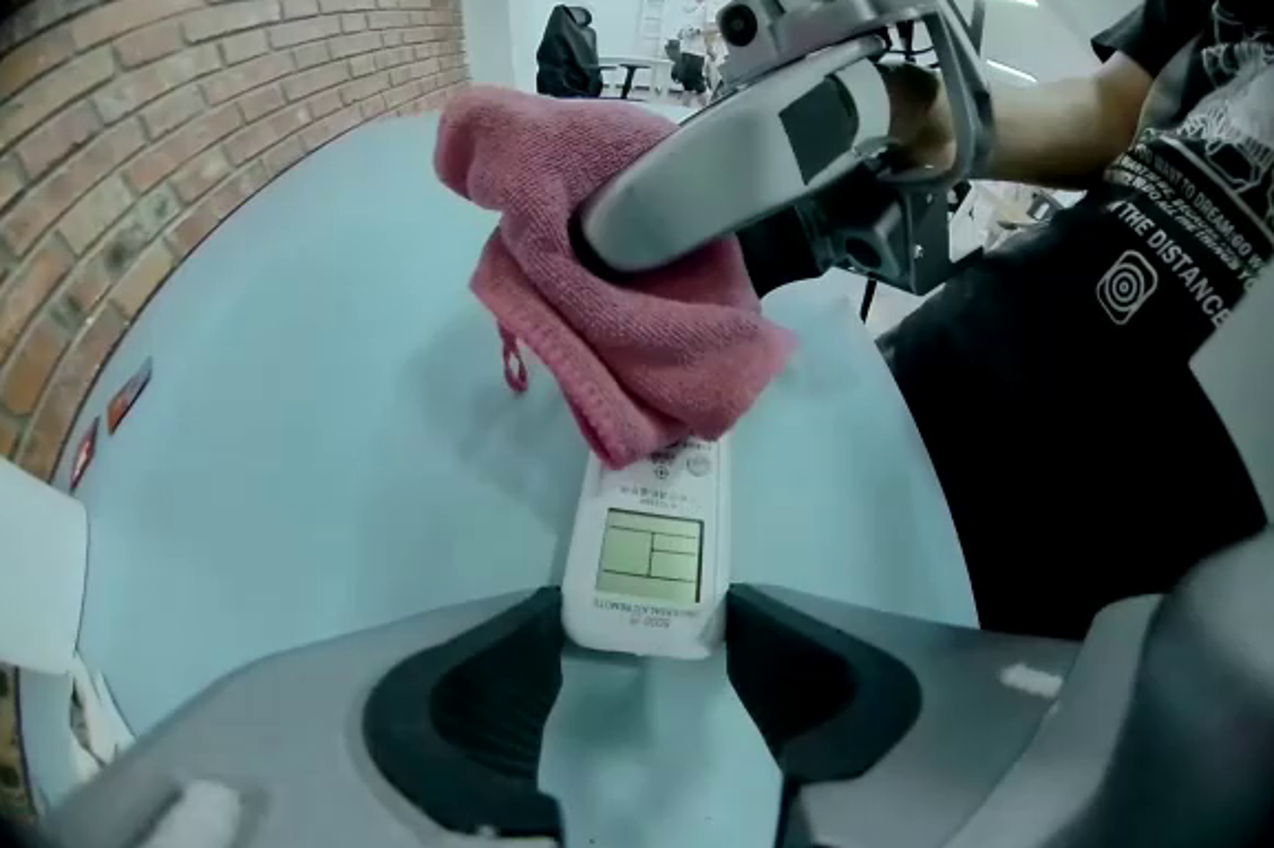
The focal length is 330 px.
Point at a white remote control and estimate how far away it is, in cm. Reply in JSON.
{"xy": [650, 546], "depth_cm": 7.5}
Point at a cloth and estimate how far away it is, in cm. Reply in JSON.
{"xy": [656, 358], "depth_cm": 10.4}
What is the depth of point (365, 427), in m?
0.126
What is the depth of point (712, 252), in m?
0.103
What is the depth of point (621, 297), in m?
0.098
